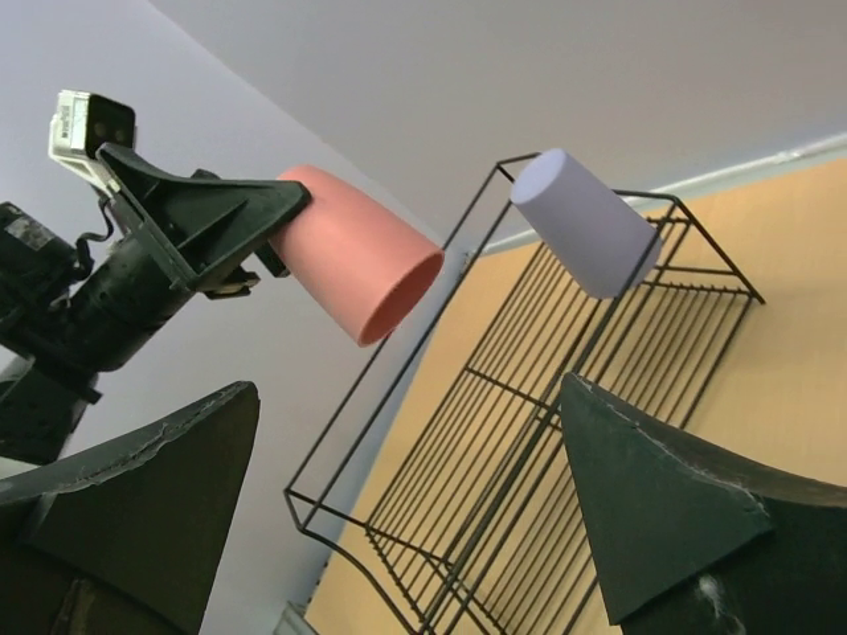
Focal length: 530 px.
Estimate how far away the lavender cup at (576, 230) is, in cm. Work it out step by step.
Physical size: about 7.2 cm
Edges: (553, 253), (615, 192)
Size in pixels = sqrt((615 - 553)^2 + (253 - 192)^2) = 87 px
Distance = focal length * physical size / size in pixels = 530 * 7.2 / 87 = 43.9 cm
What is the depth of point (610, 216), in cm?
44.0
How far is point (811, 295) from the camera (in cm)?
48.5
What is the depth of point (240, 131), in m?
0.873
